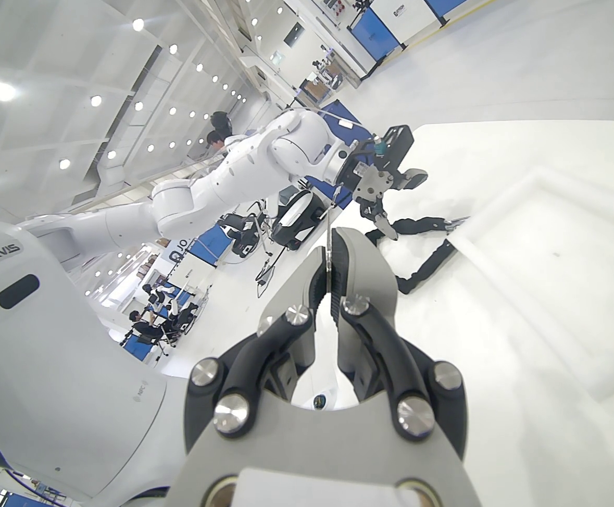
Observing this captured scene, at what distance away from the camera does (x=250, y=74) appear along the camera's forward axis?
224.37 inches

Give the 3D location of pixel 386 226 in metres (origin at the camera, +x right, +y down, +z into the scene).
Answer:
(0.152, -0.051, 0.453)

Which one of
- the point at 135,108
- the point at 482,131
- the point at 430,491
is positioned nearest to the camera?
the point at 430,491

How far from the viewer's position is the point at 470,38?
234.2 centimetres

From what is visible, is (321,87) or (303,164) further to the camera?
(321,87)

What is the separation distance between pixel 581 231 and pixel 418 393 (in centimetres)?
34.9

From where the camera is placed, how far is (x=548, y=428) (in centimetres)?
20.7

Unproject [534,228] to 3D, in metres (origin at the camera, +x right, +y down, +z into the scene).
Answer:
(0.299, -0.033, 0.302)

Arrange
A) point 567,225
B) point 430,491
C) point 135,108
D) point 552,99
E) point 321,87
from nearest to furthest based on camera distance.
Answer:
point 430,491, point 567,225, point 552,99, point 135,108, point 321,87

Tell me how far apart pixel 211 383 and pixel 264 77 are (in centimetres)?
715.0

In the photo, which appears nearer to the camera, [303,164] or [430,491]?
[430,491]

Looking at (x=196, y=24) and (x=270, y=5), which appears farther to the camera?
(x=270, y=5)

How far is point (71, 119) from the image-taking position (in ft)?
11.450

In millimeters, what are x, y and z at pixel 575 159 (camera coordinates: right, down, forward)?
(381, -133, 310)

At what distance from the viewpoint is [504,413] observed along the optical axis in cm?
24.0

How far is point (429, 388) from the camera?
0.065 meters

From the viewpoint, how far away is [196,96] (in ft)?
18.389

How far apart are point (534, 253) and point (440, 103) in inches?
95.56

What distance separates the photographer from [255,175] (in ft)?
1.563

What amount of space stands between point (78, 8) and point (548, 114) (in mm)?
4644

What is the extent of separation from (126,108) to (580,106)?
19.807 ft

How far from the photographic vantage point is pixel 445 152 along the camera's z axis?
569mm

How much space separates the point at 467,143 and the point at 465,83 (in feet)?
6.887
